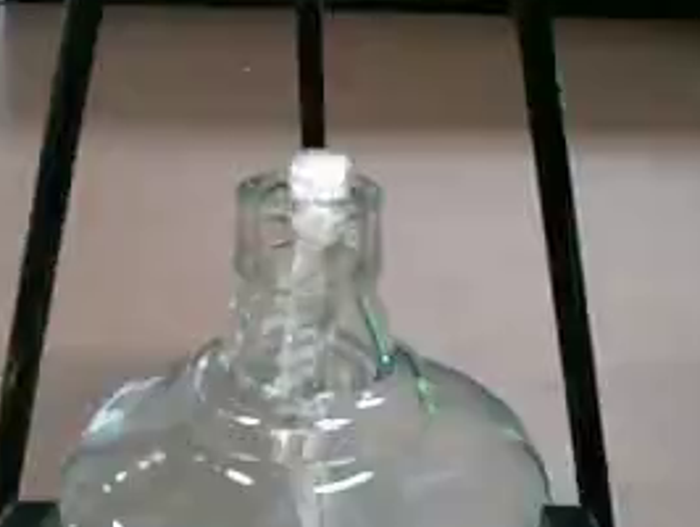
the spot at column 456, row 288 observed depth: 37.8cm
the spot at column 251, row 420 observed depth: 15.2cm
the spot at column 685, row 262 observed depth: 41.6cm
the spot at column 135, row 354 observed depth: 31.6cm
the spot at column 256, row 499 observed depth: 14.8cm
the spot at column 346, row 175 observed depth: 15.5cm
